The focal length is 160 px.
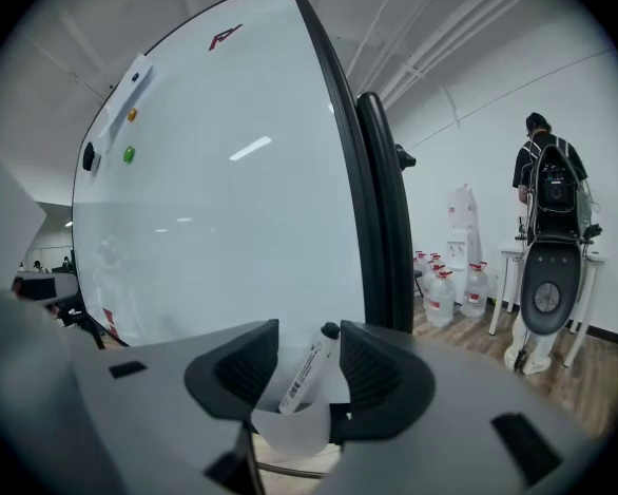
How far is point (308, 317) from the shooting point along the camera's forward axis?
13.5 centimetres

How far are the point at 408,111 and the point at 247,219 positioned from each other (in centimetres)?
333.6

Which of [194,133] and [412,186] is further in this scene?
[412,186]

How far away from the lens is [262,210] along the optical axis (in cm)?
13.1

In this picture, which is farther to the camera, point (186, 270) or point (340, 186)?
point (186, 270)

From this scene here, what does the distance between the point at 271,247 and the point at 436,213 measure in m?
2.62

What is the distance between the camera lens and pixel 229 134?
130 mm

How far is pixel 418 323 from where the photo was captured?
4.701ft

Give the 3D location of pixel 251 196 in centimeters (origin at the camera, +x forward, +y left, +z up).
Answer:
(13.2, 5.1, 4.4)

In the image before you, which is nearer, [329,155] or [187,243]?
[329,155]

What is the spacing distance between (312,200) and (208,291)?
13.6cm

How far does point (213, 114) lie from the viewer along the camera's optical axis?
0.430 feet

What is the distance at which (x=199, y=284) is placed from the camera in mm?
144

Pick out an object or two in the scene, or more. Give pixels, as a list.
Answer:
- marker [307, 372]
- small white cup [282, 429]

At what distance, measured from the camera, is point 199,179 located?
0.449 ft

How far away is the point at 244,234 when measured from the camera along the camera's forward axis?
13.5cm

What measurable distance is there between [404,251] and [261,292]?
0.419ft

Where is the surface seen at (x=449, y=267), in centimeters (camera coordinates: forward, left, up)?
(161.8, -176.0, -26.1)
